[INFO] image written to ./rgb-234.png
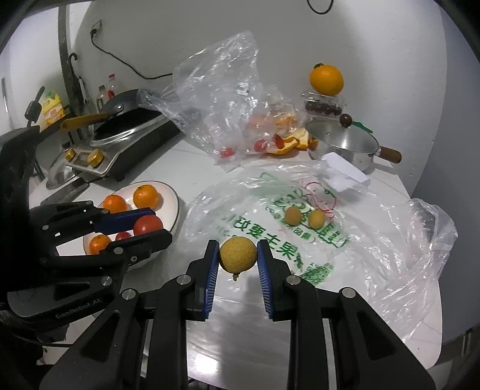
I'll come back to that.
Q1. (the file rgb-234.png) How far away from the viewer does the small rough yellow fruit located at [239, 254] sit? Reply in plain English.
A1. It's roughly 11.1 centimeters from the lens.

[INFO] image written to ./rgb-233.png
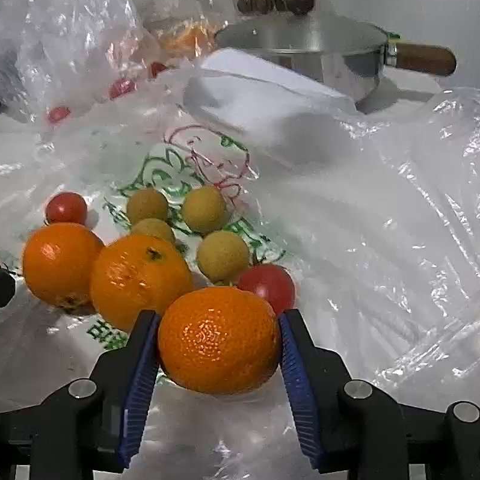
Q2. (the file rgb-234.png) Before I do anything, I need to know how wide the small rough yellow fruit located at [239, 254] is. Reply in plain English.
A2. 2.6 centimeters or so.

